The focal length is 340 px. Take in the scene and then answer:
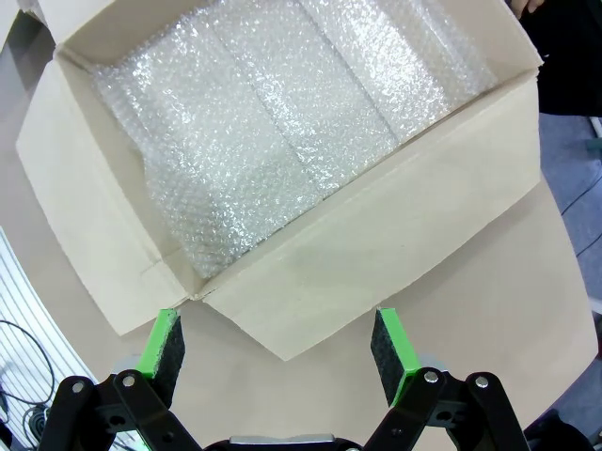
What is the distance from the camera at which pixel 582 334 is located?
1.207ft

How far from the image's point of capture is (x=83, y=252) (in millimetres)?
251

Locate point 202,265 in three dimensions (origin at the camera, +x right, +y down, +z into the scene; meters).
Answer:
(-0.086, 0.028, 0.288)

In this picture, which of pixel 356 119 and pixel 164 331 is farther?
pixel 356 119

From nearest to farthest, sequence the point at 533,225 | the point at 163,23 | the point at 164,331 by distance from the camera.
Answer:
the point at 164,331 < the point at 163,23 < the point at 533,225

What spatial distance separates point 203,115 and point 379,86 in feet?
0.567

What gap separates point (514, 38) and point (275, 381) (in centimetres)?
43.3

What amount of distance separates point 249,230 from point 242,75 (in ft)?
0.507

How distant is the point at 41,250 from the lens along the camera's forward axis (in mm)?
328

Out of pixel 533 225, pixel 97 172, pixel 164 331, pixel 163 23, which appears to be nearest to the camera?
pixel 164 331

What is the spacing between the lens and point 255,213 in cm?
32.4

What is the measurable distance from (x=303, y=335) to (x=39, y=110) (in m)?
0.315

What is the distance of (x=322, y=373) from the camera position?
353 mm

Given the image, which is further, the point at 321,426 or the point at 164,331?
the point at 321,426

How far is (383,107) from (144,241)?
0.810ft

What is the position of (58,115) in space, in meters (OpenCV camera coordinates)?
(-0.194, -0.094, 0.211)

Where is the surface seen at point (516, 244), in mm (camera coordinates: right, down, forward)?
(254, 14, 346)

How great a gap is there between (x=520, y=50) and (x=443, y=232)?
0.639 ft

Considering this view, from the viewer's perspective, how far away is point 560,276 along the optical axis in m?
0.354

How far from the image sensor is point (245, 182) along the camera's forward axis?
32.1 cm

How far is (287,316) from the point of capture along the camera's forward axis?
275 millimetres

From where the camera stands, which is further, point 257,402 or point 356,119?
point 257,402

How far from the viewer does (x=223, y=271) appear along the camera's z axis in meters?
0.312
